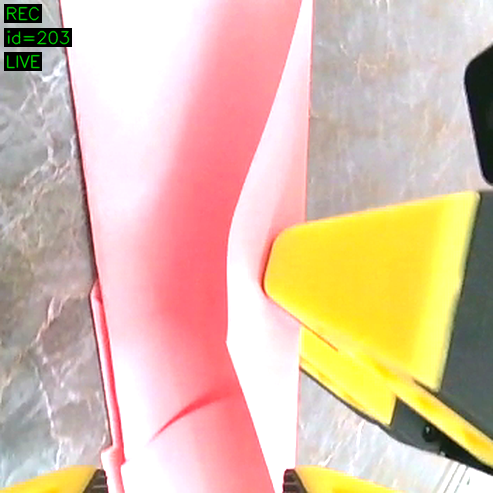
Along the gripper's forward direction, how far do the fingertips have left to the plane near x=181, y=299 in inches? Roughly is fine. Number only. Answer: 2
